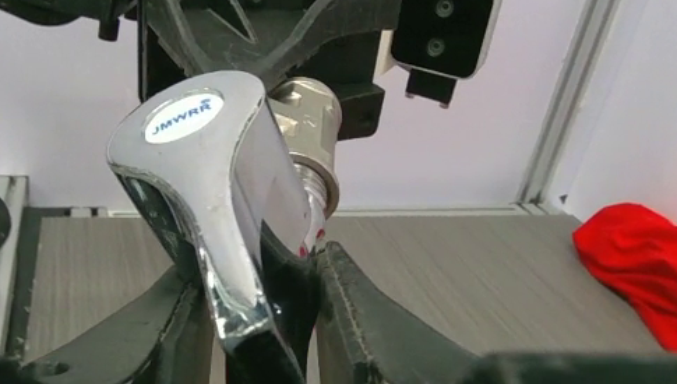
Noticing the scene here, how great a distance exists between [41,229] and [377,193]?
0.457 m

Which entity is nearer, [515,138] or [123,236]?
[123,236]

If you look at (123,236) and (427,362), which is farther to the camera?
(123,236)

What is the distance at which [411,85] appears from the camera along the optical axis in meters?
0.294

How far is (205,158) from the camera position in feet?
0.308

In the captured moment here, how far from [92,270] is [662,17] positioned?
0.732m

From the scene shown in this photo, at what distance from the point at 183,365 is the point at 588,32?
2.897 feet

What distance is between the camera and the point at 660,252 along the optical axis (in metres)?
0.675

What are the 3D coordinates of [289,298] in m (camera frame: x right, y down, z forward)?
(-0.009, 0.019, 0.110)

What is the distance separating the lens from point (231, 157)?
9.4cm

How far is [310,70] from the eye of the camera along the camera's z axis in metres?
0.242

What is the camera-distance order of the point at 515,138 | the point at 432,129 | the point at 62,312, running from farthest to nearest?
the point at 515,138, the point at 432,129, the point at 62,312

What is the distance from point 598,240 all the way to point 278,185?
71.6cm

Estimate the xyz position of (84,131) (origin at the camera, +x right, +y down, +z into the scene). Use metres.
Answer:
(-0.298, -0.070, 0.678)

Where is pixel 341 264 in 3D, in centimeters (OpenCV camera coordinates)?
(0.0, 1.5, 12.6)

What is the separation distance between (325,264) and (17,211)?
59.6 centimetres

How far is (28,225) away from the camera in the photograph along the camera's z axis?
1.988ft

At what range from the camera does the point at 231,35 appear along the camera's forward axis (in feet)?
0.614

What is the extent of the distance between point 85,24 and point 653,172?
70.1 cm

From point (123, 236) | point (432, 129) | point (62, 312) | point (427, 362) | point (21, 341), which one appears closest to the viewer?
point (427, 362)

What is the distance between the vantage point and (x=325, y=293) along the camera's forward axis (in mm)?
110

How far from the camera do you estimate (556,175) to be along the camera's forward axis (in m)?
0.937

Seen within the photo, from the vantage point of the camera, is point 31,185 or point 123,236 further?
point 31,185
